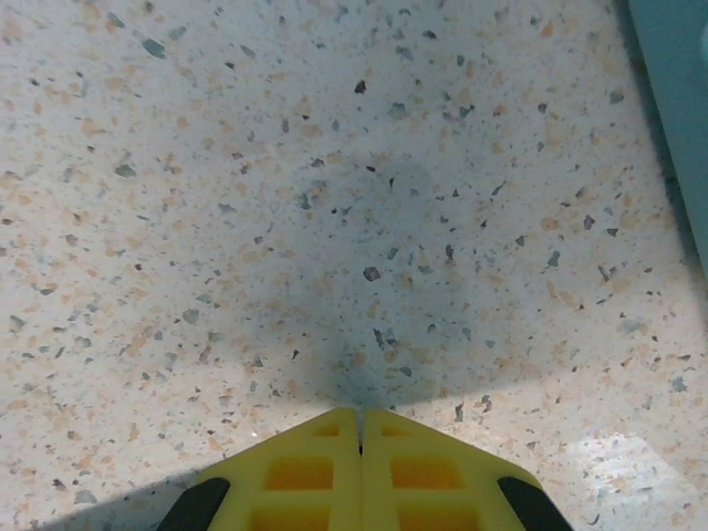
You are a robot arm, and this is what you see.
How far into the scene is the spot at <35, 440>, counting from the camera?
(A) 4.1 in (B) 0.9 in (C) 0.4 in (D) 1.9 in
(A)
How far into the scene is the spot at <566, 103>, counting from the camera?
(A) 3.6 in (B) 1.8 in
(A)
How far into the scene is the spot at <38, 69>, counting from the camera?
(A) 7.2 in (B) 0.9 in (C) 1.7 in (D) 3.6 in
(D)
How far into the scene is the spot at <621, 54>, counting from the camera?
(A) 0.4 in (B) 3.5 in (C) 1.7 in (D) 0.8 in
(B)
